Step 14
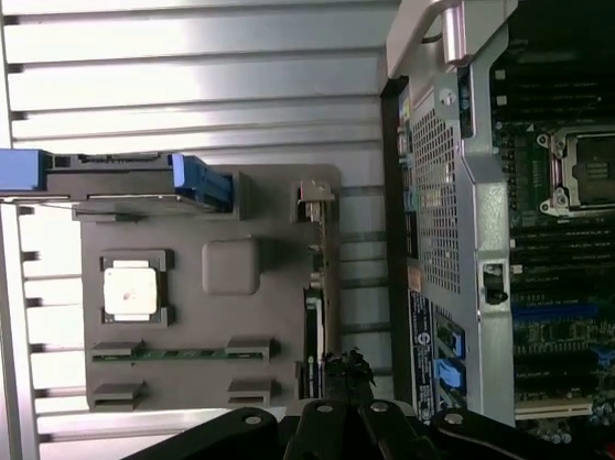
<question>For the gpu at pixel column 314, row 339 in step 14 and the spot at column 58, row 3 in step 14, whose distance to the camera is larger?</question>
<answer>spot at column 58, row 3 in step 14</answer>
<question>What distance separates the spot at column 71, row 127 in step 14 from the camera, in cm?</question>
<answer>38.0</answer>
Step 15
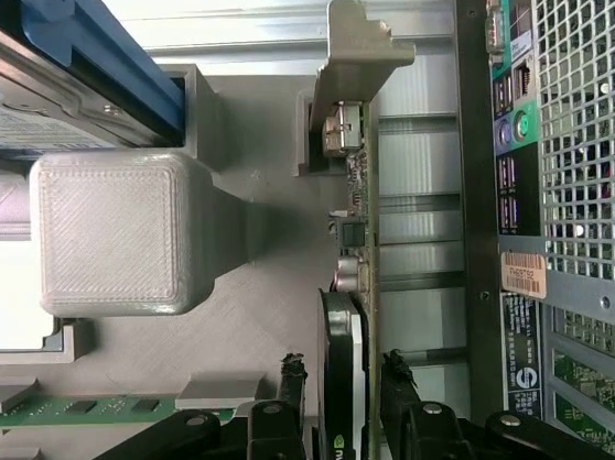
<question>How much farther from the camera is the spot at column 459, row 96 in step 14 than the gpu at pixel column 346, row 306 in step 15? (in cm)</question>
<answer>8.2</answer>
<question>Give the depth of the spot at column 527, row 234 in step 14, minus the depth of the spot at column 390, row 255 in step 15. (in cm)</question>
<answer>13.2</answer>
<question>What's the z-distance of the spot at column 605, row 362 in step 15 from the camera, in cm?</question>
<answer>14.6</answer>
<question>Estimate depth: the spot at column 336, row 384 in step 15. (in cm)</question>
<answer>13.5</answer>
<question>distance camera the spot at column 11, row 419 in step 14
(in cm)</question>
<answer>38.2</answer>
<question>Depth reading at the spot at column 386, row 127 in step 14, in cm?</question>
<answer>35.7</answer>
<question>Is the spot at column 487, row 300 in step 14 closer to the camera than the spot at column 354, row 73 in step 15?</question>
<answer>No</answer>
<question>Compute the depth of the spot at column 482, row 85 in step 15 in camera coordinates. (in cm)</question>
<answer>19.8</answer>
